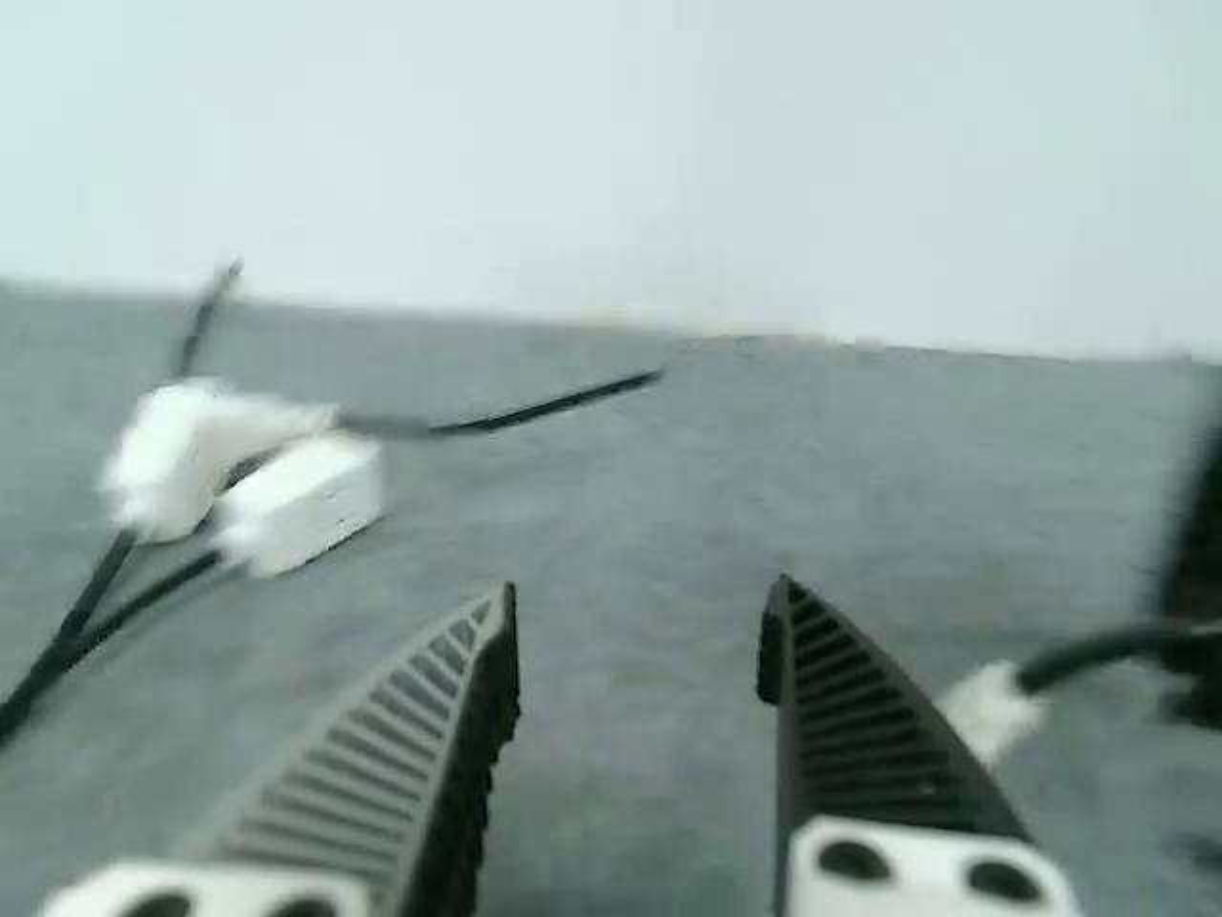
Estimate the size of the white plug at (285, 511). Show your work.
True size ~ 5.9 cm
Opposite edges: (220, 550), (378, 457)
Size in pixels = sqrt((378 - 220)**2 + (550 - 457)**2) = 183 px
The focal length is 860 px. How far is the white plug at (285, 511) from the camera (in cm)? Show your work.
Distance from the camera = focal length * true size / size in pixels = 860 * 5.9 / 183 = 27.7 cm
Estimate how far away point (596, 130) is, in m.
0.420
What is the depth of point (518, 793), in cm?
23.5
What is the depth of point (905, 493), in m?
0.412
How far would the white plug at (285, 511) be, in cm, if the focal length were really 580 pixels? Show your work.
Distance from the camera = focal length * true size / size in pixels = 580 * 5.9 / 183 = 18.7 cm
